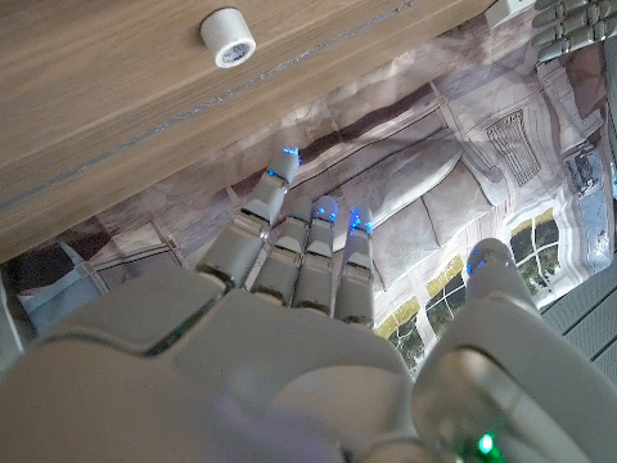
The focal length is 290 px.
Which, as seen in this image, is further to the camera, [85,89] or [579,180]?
[579,180]

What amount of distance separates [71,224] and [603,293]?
254.6cm

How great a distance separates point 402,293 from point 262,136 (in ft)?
1.615

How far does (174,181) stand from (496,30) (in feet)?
3.055

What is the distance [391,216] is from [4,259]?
775mm

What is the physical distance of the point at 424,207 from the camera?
0.695m

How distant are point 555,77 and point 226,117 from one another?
998 mm

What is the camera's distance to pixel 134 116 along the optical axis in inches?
13.72

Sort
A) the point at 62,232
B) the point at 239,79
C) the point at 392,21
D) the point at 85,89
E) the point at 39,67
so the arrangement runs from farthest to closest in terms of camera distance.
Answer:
the point at 62,232 → the point at 392,21 → the point at 239,79 → the point at 85,89 → the point at 39,67

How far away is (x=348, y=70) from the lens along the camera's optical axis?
1.975 feet

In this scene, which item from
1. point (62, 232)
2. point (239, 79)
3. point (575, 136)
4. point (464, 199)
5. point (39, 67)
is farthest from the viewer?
point (575, 136)

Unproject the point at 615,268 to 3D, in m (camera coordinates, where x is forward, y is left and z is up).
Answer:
(1.699, -2.064, -0.227)

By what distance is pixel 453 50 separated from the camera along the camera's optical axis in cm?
75.4

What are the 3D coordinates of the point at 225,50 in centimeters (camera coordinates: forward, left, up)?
(26.3, 7.0, 14.5)

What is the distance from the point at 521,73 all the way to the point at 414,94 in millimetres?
367

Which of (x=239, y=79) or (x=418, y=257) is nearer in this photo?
(x=239, y=79)

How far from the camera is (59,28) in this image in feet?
0.665

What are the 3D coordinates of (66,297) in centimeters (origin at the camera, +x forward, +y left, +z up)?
(63.2, 48.6, -12.6)

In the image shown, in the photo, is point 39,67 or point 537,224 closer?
point 39,67

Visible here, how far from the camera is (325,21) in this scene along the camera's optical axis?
364mm

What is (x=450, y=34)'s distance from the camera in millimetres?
748

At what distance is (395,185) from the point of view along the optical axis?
678 mm

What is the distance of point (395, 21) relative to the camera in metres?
0.484
